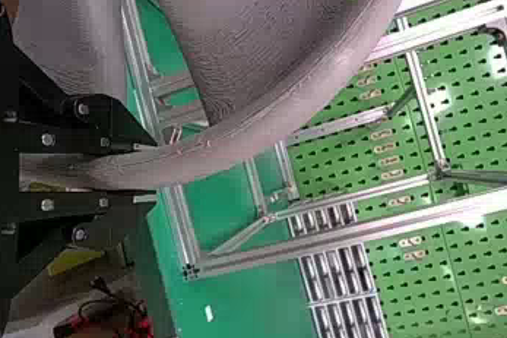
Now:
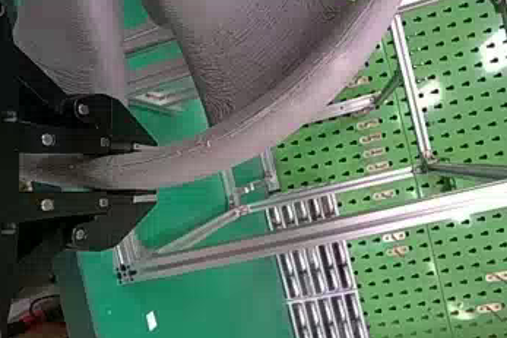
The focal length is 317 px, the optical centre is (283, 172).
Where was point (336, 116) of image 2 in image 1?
[351, 127]
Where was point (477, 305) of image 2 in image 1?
[494, 306]
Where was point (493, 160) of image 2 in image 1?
[503, 165]
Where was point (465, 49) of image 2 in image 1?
[473, 60]
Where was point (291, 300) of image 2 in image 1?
[314, 304]
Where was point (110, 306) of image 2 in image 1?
[181, 299]
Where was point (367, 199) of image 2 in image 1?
[383, 206]
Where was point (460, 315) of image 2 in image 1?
[479, 317]
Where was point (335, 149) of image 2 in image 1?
[351, 159]
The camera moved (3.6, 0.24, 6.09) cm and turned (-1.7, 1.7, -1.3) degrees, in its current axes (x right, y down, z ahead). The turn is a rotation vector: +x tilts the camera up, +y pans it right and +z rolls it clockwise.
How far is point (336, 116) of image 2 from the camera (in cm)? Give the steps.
In image 1: (351, 127)
Lens distortion: small
Corrected for the turn = (351, 127) rotated by (1.7, -1.7, 1.3) degrees = (343, 119)
Parallax in x = 343 - 336 = 7 px, too small to triangulate
Estimated depth: about 109.7 cm
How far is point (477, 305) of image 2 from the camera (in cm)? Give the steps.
In image 1: (494, 306)
Lens distortion: small
Corrected for the turn = (494, 306) rotated by (1.7, -1.7, 1.3) degrees = (475, 297)
Parallax in y = 297 - 305 = -8 px, too small to triangulate
Estimated depth: about 105.4 cm
